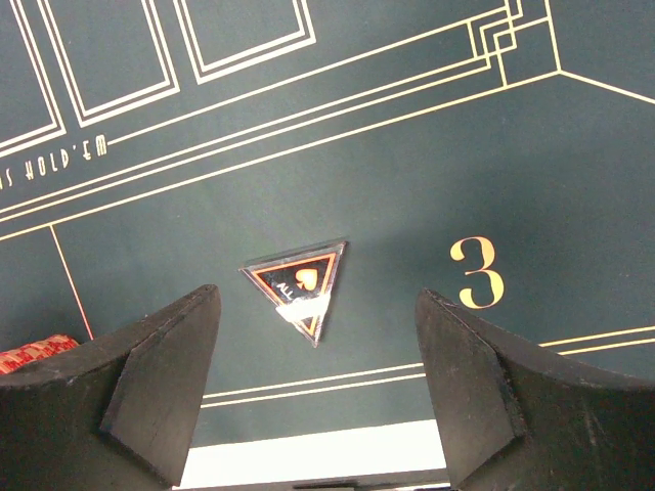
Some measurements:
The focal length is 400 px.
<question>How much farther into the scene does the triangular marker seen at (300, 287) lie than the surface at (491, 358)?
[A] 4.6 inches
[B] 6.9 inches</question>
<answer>[B]</answer>
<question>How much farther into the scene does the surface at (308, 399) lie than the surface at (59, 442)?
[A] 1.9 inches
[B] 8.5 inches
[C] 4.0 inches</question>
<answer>[B]</answer>
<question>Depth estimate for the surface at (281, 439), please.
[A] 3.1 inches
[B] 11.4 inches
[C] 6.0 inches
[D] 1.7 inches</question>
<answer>[B]</answer>
